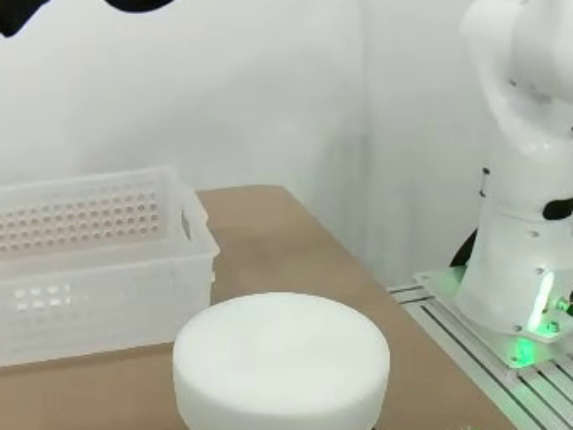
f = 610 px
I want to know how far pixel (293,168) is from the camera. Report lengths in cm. Its depth is about 148.7cm.
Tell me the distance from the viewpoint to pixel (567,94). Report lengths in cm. Depth: 58.1cm.
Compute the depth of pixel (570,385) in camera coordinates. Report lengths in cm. The depth is 62.5cm.
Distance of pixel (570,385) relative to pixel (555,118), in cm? approx 30.3cm
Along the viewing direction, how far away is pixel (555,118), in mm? 642mm or so.
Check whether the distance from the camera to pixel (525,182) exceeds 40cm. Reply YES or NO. YES
